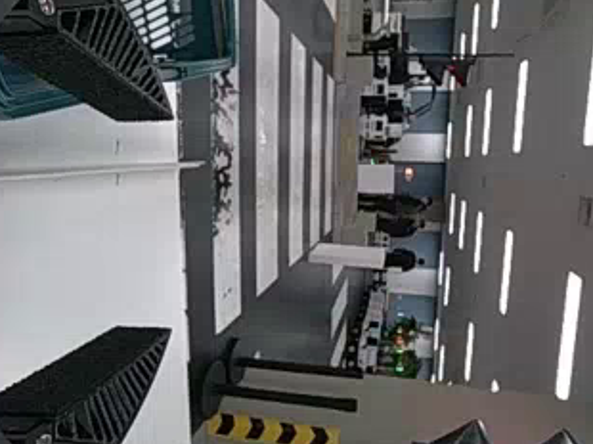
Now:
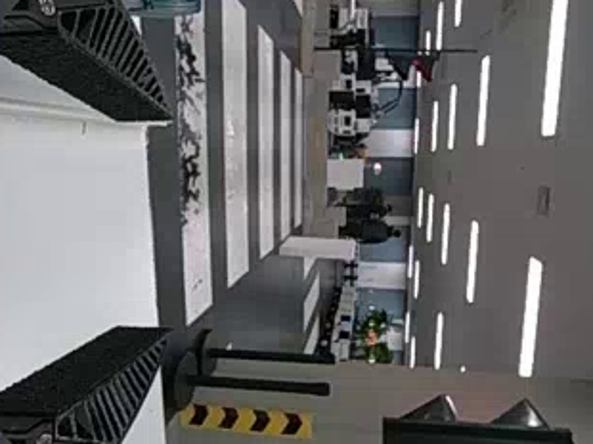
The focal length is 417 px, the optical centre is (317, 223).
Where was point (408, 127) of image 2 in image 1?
[441, 131]
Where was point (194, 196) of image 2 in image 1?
[225, 206]
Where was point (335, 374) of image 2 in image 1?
[363, 389]
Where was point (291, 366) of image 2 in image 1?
[318, 379]
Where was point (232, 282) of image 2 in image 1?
[261, 290]
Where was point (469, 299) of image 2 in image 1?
[502, 310]
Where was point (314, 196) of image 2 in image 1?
[344, 204]
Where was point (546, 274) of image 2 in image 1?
[585, 291]
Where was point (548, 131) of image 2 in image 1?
[590, 139]
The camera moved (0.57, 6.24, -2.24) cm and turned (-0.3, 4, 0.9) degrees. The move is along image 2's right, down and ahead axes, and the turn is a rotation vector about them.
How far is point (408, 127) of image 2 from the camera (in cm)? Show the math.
Same point in image 1: (441, 131)
Lens distortion: small
Corrected for the turn = (441, 131) rotated by (0.3, -4, -0.9) degrees = (409, 129)
Parallax in y = 129 - 127 = 2 px, too small to triangulate
Depth: about 1242.3 cm
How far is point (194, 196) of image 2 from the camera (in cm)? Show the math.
Same point in image 1: (225, 206)
Lens distortion: small
Corrected for the turn = (225, 206) rotated by (0.3, -4, -0.9) degrees = (194, 205)
Parallax in y = 205 - 196 = 9 px, too small to triangulate
Depth: about 259.0 cm
